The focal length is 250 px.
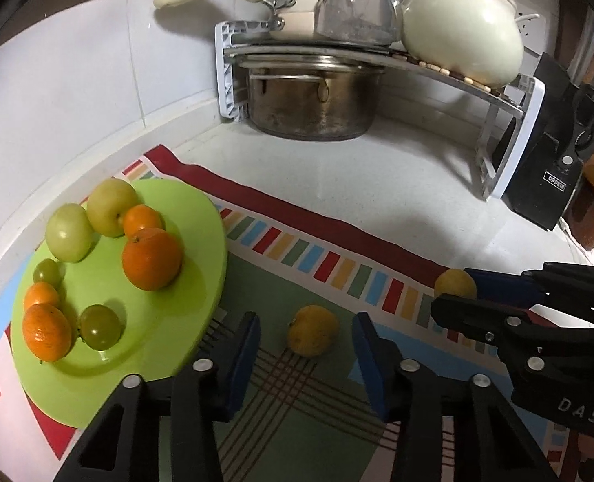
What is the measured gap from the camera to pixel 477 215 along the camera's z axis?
0.223 m

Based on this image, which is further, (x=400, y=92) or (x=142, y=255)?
(x=400, y=92)

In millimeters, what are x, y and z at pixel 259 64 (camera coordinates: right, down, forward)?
(-45, -207, 239)

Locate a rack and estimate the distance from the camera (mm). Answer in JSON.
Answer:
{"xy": [508, 148], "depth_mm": 186}

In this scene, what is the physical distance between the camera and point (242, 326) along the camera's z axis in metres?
0.096

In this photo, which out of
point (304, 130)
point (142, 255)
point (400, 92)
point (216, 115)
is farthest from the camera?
point (400, 92)

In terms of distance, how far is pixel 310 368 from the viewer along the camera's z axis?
123 millimetres

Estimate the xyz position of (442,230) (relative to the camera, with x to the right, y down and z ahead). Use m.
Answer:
(0.133, -0.011, 0.202)

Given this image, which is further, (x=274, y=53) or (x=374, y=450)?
(x=274, y=53)

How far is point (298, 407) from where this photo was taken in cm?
10.8

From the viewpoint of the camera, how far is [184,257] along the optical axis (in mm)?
158

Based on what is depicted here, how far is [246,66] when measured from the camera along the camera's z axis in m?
0.255

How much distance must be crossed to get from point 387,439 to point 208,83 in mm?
453

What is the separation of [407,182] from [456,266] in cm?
11.8

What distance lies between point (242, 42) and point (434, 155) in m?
0.320

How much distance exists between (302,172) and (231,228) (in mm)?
105

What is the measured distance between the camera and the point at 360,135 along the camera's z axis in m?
0.329

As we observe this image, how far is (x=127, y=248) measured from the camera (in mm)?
130
